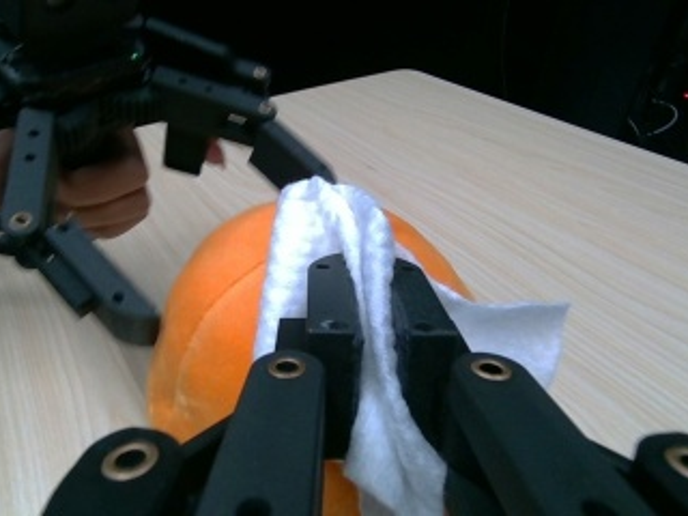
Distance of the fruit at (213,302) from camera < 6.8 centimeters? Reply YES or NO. NO
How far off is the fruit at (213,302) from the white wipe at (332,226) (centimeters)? 3.5 centimeters
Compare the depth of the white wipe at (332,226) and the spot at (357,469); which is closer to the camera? the spot at (357,469)
